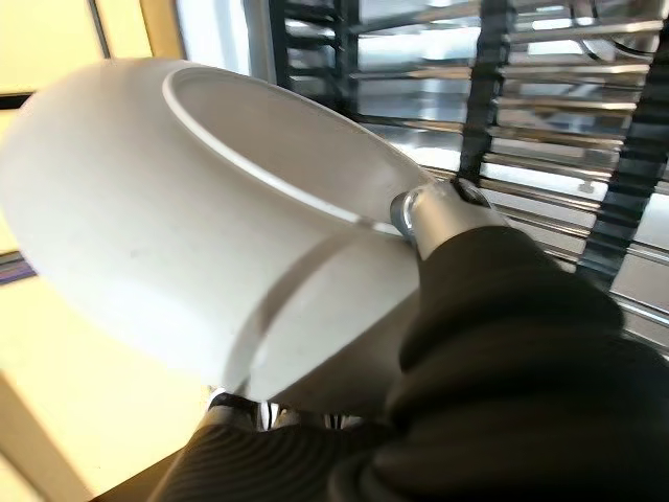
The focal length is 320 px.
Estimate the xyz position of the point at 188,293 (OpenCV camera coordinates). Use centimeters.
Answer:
(-3.4, 0.9, 7.5)

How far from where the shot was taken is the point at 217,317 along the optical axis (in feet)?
0.250

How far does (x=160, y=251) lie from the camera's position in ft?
0.245

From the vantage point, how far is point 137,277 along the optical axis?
0.244 feet

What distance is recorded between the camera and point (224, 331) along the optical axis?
7.7 cm

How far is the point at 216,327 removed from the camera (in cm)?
7.6

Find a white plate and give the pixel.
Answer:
(199,220)

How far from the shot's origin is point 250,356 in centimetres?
7.7

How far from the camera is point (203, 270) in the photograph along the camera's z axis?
0.076 m

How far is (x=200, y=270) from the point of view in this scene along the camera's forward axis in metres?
0.076

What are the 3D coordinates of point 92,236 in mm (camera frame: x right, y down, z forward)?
(-56, -5, 76)
